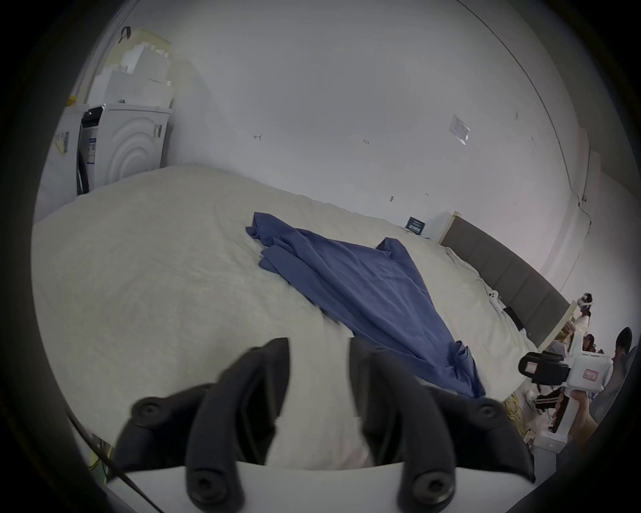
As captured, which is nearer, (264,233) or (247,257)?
(247,257)

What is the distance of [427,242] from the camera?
121.0 centimetres

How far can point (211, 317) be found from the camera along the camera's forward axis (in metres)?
0.239

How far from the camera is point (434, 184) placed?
1238 mm

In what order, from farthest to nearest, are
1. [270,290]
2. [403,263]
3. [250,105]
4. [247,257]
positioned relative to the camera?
[250,105]
[403,263]
[247,257]
[270,290]

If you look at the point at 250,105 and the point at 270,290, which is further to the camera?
the point at 250,105

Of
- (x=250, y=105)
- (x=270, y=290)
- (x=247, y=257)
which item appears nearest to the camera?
(x=270, y=290)

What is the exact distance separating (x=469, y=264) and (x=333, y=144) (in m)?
1.214

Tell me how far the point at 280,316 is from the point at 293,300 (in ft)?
0.152

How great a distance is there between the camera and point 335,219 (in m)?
0.872

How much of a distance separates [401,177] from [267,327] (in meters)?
1.317

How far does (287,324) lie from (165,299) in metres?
0.200

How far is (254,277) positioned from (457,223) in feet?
5.085

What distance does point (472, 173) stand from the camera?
3.921 ft

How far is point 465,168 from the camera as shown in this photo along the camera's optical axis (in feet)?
3.846

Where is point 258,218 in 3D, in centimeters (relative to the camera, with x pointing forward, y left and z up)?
(45.7, 15.7, 9.7)

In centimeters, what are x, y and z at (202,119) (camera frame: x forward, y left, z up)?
(83.1, 74.4, 86.8)

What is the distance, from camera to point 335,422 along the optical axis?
17.6cm

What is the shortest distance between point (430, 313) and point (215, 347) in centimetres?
48.7

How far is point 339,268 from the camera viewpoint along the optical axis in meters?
0.474

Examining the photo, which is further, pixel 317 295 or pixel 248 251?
pixel 248 251

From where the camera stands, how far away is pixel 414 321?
39.1 centimetres

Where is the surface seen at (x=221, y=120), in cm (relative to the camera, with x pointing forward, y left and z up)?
(86.6, 61.1, 84.1)
